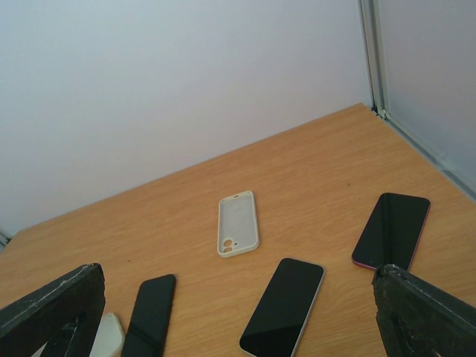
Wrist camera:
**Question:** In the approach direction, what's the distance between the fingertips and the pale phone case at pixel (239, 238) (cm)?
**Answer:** 35.0

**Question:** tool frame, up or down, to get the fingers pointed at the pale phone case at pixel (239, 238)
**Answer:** down

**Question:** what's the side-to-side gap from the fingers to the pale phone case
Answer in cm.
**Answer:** 0.2 right

